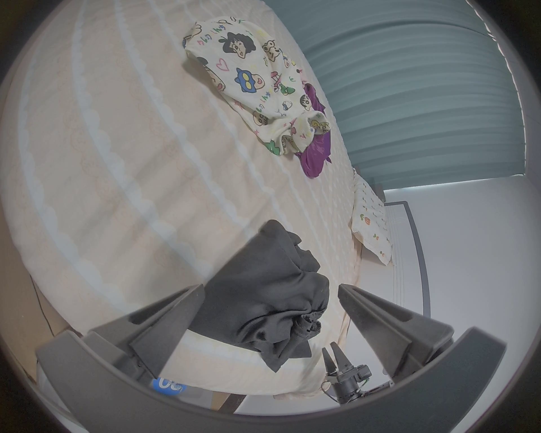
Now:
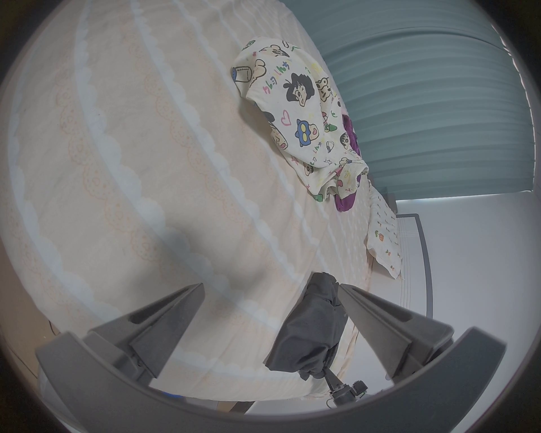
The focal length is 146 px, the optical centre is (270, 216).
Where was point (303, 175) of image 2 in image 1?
[251, 121]
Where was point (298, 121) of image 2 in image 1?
[239, 70]
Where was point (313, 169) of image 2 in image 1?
[265, 121]
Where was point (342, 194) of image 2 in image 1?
[299, 144]
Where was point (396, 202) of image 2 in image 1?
[384, 192]
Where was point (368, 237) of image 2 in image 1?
[352, 220]
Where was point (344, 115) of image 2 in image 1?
[306, 82]
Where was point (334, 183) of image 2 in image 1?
[288, 132]
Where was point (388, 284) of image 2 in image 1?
[378, 271]
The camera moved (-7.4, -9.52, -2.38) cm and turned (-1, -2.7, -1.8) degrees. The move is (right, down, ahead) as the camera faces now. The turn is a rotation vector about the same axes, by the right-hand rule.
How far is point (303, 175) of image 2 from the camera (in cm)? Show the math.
Same point in image 1: (251, 121)
Lens distortion: too large to triangulate
Estimated depth: about 23.9 cm
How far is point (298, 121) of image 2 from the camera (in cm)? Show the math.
Same point in image 1: (239, 70)
Lens distortion: too large to triangulate
Estimated depth: about 18.5 cm
